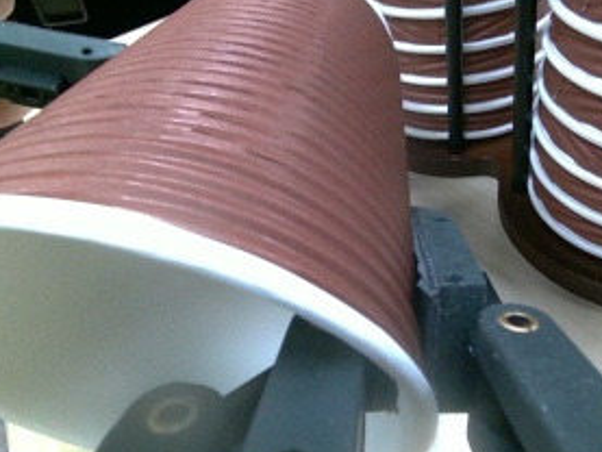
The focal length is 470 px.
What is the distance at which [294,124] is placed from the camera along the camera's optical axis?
78 millimetres

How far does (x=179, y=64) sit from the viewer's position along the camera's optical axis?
0.09 meters

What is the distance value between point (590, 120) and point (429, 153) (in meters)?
0.09

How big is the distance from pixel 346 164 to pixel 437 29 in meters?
0.13

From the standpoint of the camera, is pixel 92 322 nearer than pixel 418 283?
No

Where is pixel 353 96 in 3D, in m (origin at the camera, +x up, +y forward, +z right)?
(0.027, 0.096, 0.011)

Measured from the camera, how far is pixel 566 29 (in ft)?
0.40

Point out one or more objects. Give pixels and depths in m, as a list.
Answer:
- cup (168,207): 0.059 m

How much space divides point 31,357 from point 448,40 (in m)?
0.17

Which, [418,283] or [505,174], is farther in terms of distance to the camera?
[505,174]

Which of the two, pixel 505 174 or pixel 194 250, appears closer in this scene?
pixel 194 250

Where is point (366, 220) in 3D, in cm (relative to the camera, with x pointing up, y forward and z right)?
(0.1, 7.5, 1.1)

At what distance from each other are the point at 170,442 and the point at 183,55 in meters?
0.06

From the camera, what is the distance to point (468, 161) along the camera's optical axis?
0.676ft

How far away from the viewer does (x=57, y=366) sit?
12.7 cm

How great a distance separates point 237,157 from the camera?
68 mm

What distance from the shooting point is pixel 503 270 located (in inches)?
6.78

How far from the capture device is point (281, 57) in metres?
0.09
